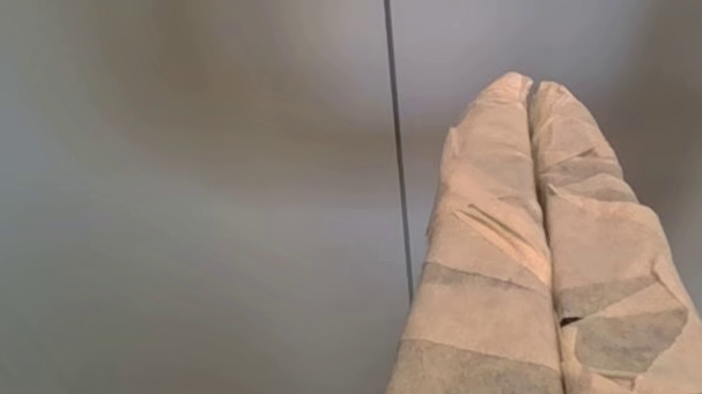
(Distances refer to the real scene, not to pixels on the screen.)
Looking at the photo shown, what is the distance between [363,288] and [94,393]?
408 mm

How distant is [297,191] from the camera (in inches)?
27.93

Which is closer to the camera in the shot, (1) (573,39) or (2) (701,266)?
(1) (573,39)

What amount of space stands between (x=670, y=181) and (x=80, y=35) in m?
0.520

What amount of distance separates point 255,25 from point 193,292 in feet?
1.195

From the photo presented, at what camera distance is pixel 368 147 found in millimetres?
664

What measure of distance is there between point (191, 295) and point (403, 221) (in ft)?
0.835

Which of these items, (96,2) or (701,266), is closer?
(96,2)

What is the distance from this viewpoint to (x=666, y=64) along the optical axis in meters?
0.580

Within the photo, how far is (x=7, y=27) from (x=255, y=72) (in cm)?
17.6

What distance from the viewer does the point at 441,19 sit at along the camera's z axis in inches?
21.92

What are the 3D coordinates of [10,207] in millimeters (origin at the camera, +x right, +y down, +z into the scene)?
(-304, 7, 735)

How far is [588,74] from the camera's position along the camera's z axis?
1.938ft

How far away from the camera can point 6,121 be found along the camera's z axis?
2.143 feet

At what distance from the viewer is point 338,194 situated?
2.332 feet

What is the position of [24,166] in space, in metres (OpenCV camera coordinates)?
(-0.276, -0.028, 0.694)

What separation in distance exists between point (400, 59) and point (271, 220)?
0.760 ft

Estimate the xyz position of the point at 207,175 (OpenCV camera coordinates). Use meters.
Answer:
(-0.125, -0.021, 0.696)

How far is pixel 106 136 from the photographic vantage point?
26.15 inches

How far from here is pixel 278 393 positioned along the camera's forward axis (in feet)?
3.345
